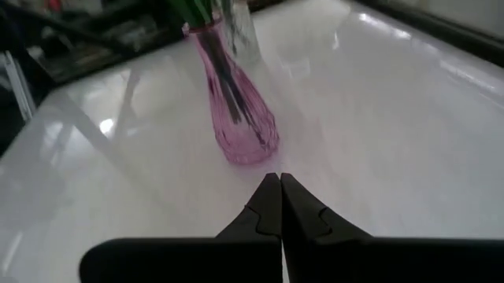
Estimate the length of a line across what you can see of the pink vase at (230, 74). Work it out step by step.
True span: about 14.2 cm
Opposite edges: (217, 22), (254, 163)
Span in the image = sqrt((254 - 217)^2 + (163 - 22)^2) = 146 px
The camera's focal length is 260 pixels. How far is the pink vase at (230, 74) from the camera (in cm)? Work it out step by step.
Depth = focal length * true span / span in the image = 260 * 14.2 / 146 = 25.3 cm
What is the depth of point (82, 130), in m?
0.430
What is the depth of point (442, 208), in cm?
19.3
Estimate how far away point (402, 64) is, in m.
0.326
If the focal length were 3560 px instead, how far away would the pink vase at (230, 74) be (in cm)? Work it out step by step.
Depth = focal length * true span / span in the image = 3560 * 14.2 / 146 = 346.2 cm
